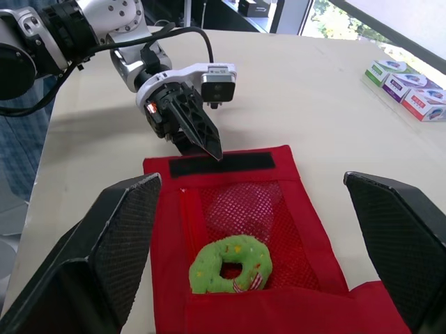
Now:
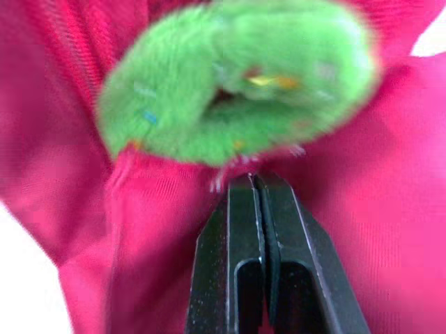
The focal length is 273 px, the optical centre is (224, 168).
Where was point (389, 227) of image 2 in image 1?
out of view
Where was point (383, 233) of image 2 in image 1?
out of view
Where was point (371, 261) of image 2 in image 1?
out of view
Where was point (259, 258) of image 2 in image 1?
out of view
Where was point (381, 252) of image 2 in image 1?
out of view
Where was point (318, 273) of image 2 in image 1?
out of view
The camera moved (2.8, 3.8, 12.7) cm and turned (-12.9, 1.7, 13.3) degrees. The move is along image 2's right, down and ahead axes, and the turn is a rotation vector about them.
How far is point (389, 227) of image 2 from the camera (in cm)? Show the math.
In image 1: out of view, so can't triangulate
Depth by eye: about 7.5 cm
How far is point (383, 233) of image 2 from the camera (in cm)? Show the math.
In image 1: out of view, so can't triangulate
Depth by eye: about 7.5 cm
